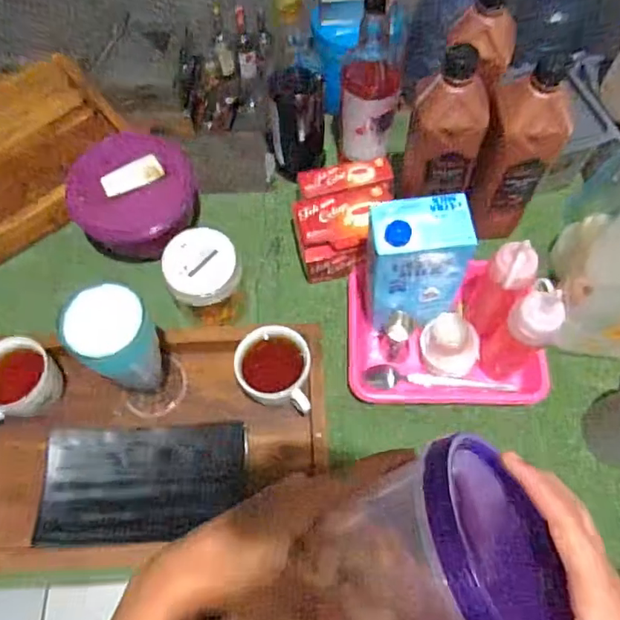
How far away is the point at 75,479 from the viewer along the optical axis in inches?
23.00

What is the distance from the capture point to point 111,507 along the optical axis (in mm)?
583

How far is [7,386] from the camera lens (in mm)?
669

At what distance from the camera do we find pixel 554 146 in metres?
0.560

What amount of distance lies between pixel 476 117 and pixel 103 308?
413mm

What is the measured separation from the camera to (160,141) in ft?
2.156

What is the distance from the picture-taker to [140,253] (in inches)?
27.39

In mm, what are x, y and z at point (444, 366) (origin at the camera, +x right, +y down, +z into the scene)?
(156, 65, 626)

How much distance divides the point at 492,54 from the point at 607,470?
475mm

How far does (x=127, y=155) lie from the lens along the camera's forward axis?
653mm

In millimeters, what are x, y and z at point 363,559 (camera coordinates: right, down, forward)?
(32, 146, 317)

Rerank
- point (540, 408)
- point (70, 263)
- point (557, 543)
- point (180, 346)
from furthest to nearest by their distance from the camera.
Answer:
point (70, 263) > point (180, 346) > point (540, 408) > point (557, 543)

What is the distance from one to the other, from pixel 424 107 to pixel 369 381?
0.311m

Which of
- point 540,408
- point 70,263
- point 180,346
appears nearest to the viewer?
point 540,408

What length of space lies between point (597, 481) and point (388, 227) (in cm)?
37.1

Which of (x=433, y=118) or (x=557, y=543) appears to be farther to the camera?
(x=433, y=118)

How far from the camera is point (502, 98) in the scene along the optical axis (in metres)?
0.551

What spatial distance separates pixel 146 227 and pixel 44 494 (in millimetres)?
327

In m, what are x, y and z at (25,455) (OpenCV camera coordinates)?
(-0.333, 0.170, 0.635)

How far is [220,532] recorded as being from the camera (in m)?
0.332

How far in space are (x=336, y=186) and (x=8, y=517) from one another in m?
0.552

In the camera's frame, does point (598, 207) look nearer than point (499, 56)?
No
